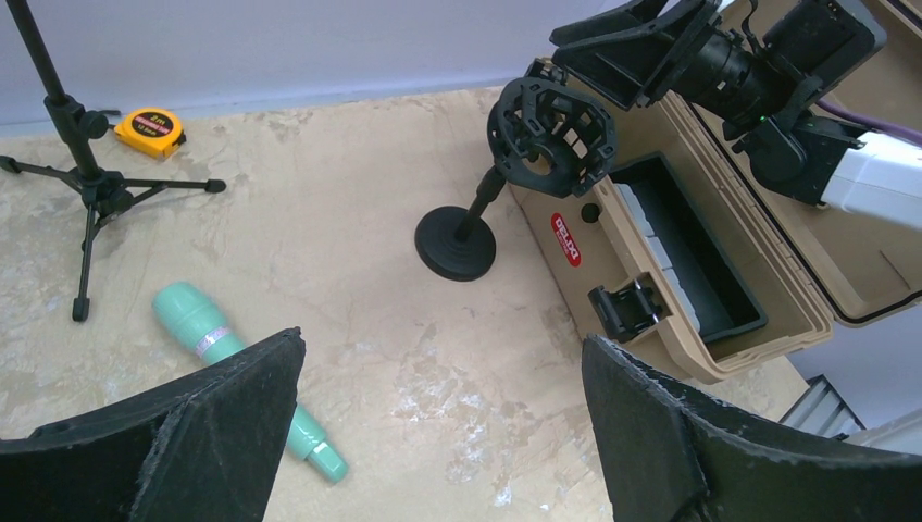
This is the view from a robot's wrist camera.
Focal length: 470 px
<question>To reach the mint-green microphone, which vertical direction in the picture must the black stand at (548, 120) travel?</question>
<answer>down</answer>
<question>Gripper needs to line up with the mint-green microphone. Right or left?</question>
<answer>left</answer>
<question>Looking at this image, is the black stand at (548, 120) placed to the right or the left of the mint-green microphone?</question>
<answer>right</answer>
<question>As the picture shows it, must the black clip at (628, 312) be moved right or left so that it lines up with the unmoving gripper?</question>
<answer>left</answer>
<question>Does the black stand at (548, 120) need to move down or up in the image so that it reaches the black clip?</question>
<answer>down</answer>
